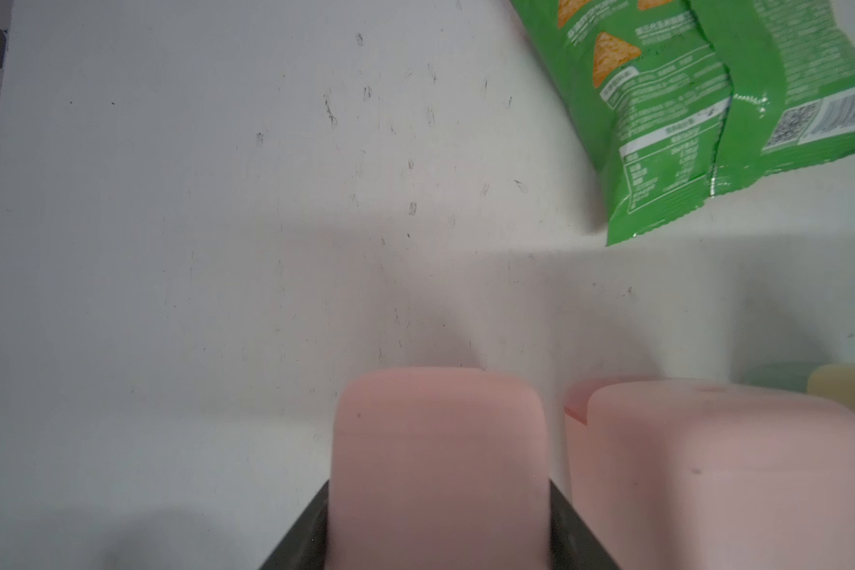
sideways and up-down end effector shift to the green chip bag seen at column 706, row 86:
right 112 millimetres; up 102 millimetres
